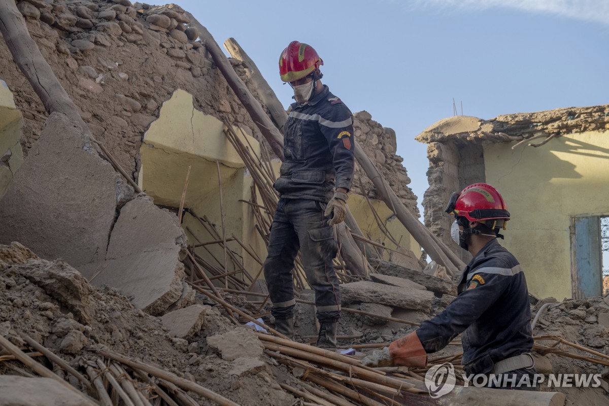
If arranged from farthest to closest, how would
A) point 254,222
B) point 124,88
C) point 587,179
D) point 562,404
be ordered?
point 587,179, point 254,222, point 124,88, point 562,404

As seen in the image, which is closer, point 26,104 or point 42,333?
point 42,333

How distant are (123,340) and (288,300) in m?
1.54

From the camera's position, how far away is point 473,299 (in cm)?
252

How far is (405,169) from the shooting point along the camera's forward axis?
9906 millimetres

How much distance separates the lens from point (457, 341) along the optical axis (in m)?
4.02

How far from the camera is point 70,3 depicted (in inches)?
219

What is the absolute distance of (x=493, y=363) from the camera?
2633 millimetres

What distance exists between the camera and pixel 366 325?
459 centimetres

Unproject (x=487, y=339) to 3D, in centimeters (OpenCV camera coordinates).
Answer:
(80, 59, 267)

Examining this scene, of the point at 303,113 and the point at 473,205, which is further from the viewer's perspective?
the point at 303,113

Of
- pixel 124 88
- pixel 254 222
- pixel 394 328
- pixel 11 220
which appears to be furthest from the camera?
pixel 254 222

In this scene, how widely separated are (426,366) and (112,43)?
423cm

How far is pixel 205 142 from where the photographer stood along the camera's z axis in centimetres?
621

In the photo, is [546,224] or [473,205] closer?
[473,205]

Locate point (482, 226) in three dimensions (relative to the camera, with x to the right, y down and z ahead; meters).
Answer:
(0.83, 0.11, 2.84)

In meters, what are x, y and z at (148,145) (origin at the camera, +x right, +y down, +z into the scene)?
(-1.45, -0.54, 5.70)

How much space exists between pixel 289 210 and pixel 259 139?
300cm

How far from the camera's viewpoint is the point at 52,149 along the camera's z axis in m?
4.00

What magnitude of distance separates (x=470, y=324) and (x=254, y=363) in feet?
3.04

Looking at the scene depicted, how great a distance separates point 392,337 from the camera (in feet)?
14.1

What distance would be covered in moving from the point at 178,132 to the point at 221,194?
2.45ft

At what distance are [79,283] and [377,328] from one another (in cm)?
257
